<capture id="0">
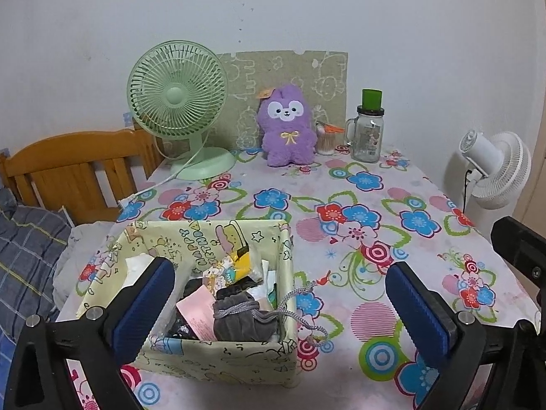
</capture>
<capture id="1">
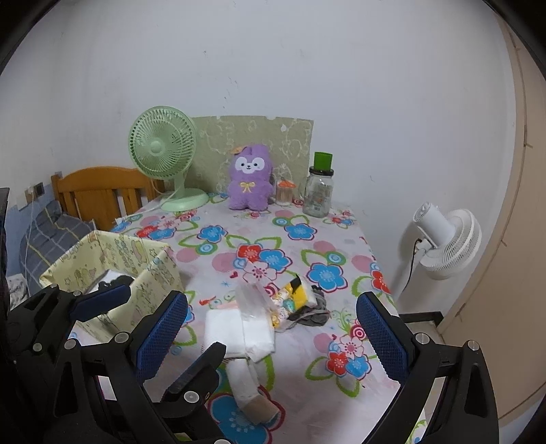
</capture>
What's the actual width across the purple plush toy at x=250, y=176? 12.1 centimeters
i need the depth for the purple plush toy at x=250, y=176 Close to 60.7 centimeters.
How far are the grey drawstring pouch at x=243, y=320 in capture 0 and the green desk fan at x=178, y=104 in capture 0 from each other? Roughly 41.8 centimeters.
